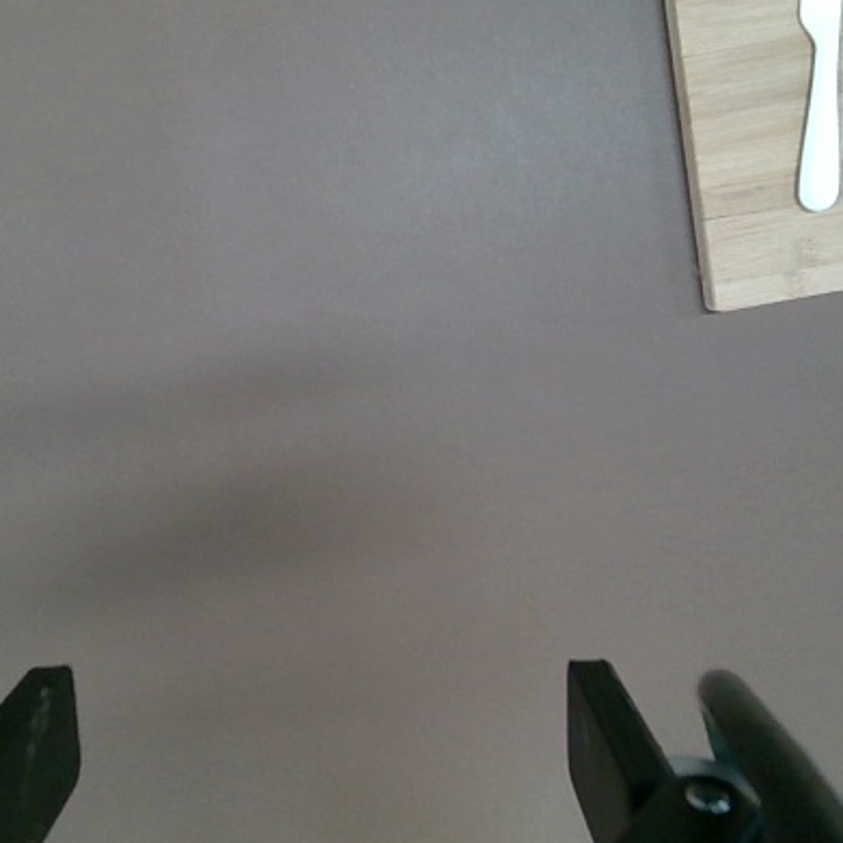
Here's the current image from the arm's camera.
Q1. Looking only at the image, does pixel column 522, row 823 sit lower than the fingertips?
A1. yes

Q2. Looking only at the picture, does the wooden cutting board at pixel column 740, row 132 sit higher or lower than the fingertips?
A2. higher

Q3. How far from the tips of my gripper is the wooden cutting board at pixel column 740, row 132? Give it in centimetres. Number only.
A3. 43.2

